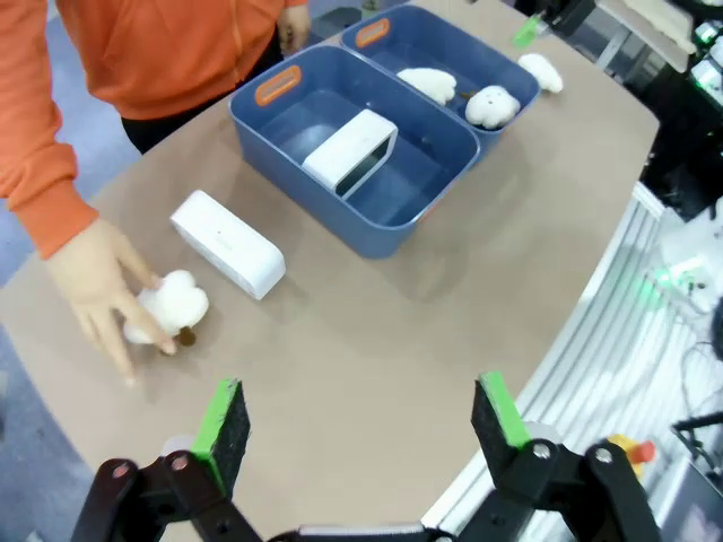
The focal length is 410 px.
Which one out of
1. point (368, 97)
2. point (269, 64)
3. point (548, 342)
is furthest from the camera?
point (269, 64)

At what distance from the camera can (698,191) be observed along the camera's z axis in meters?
1.76

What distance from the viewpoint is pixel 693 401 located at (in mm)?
642

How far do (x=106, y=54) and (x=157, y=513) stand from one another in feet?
1.99

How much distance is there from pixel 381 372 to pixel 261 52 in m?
0.62

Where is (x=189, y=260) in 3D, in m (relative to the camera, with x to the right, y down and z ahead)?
(-0.213, -0.021, 0.477)

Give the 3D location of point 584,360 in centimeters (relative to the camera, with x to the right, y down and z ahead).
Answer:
(39.7, 14.9, 64.4)

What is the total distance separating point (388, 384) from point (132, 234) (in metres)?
0.38

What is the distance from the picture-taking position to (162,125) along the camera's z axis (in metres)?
0.67

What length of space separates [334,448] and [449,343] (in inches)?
7.14

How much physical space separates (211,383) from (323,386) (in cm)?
12.6

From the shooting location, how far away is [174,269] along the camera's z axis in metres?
0.47

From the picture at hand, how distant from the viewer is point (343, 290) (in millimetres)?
488

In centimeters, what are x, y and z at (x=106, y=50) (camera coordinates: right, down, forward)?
(-36.0, -32.1, 43.6)

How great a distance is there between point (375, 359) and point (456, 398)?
0.350 feet

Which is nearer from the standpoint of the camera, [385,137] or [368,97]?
[385,137]

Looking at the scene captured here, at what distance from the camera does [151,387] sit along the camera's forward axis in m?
0.41

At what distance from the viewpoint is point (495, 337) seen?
1.607 feet

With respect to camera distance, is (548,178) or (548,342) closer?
(548,342)

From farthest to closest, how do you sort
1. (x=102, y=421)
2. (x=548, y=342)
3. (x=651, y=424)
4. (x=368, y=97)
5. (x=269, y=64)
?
(x=269, y=64)
(x=651, y=424)
(x=368, y=97)
(x=548, y=342)
(x=102, y=421)

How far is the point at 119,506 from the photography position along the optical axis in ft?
0.24

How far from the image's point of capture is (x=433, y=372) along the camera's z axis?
464 mm
